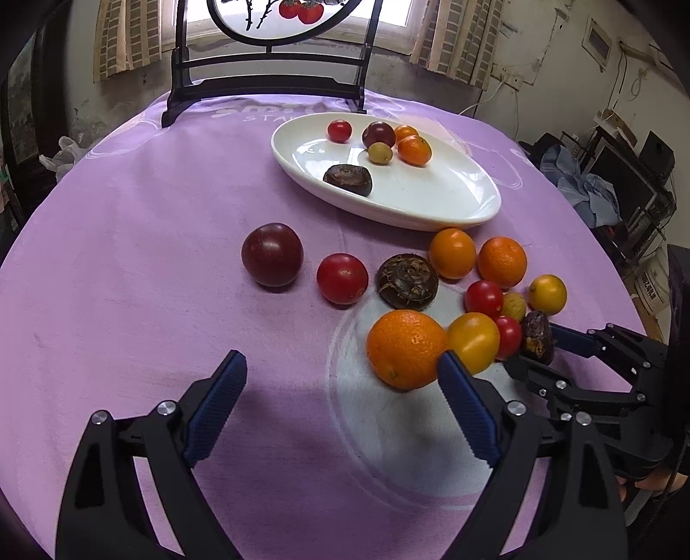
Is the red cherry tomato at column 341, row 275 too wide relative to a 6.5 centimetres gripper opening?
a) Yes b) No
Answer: b
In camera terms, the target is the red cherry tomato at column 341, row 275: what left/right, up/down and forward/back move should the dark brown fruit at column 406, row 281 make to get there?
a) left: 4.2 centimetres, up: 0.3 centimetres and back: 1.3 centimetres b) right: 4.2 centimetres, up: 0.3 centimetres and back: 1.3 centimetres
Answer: a
